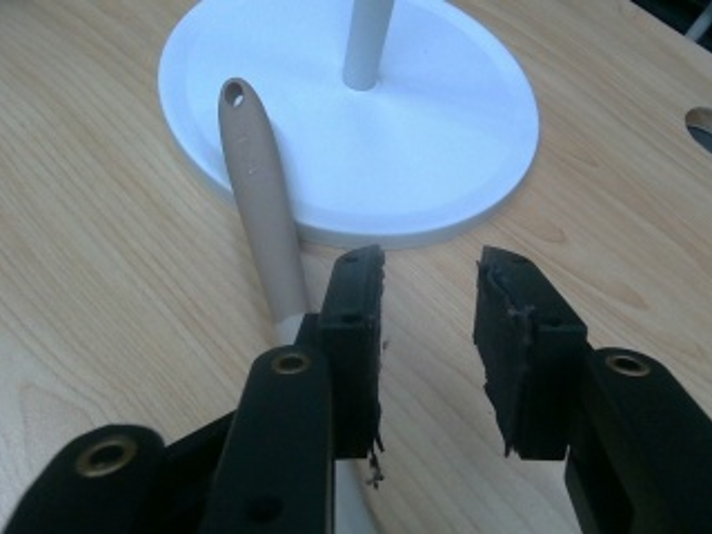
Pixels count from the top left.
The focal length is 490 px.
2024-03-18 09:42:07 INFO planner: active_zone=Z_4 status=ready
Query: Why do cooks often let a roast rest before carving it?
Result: Resting helps the meat hold on to its juices, so less runs out when it is cut.
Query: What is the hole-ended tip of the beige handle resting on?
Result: The tip of the beige handle is resting on the edge of the white round base.
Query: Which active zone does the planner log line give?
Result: The active zone in the log line is Z_4.
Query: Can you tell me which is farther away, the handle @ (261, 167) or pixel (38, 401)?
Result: The handle @ (261, 167).
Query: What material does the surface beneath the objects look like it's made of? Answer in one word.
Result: Wood
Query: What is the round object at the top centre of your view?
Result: A white disc-shaped base with a post
